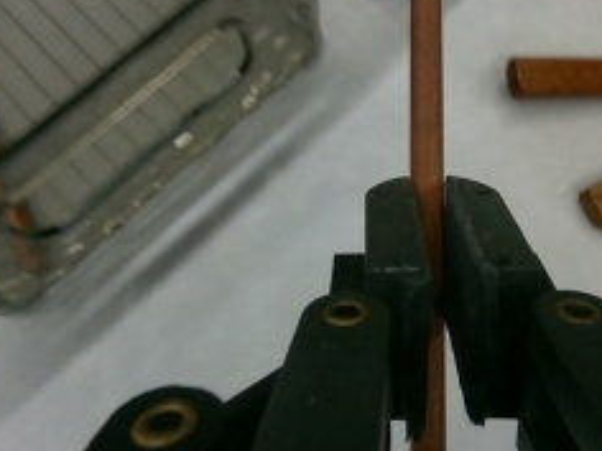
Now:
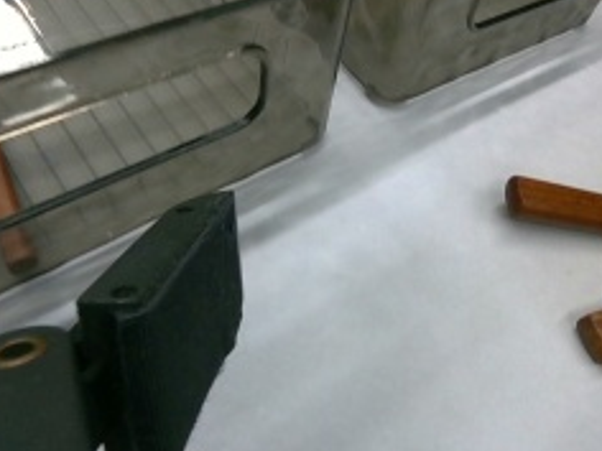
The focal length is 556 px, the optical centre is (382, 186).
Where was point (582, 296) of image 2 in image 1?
[586, 165]
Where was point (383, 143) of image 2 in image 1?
[382, 38]
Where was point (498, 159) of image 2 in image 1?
[500, 31]
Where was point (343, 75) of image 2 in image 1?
out of view
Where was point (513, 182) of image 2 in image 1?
[512, 64]
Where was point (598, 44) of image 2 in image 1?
out of view
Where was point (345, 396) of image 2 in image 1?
hidden
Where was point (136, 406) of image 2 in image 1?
on the gripper
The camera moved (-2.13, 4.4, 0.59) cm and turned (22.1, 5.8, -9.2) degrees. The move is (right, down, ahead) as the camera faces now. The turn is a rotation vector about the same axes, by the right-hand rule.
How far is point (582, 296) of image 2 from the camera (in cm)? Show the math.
In image 1: (586, 165)
Lens distortion: small
With the camera's turn undone = (586, 165) rotated by (-22.1, -5.8, 9.2) degrees = (519, 415)
Disparity in y = 415 - 296 = 119 px
Pixels from centre = 415 - 186 = 229 px
Depth = (focal length * move down - pixels from centre * move ahead) / disparity = (556 * 4.4 - 229 * 0.59) / 119 = (2446.4 - 135.11) / 119 = 2311.29 / 119 = 19.4 cm
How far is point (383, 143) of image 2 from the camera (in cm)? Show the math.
In image 1: (382, 38)
Lens distortion: small
With the camera's turn undone = (382, 38) rotated by (-22.1, -5.8, 9.2) degrees = (332, 253)
Disparity in y = 253 - 143 = 110 px
Pixels from centre = 253 - 186 = 67 px
Depth = (focal length * move down - pixels from centre * move ahead) / disparity = (556 * 4.4 - 67 * 0.59) / 110 = (2446.4 - 39.53) / 110 = 2406.87 / 110 = 21.9 cm
